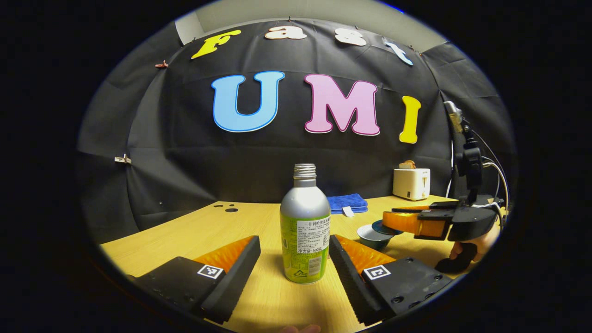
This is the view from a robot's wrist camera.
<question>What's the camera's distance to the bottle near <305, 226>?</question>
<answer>approximately 15.0 cm</answer>
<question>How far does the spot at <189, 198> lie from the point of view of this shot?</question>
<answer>approximately 56.1 cm</answer>
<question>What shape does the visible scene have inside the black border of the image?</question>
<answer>Roughly circular</answer>
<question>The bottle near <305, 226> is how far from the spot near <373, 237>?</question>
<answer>approximately 17.1 cm</answer>
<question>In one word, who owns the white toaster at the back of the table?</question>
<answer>Unknown</answer>
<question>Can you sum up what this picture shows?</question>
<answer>A fisheye view shows a gripper's two jaws on either side of a green and silver bottle on a wooden table, with colorful letters reading "Fast UMI" on a black backdrop behind it.</answer>
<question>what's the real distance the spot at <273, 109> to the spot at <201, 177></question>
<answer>approximately 45.7 cm</answer>
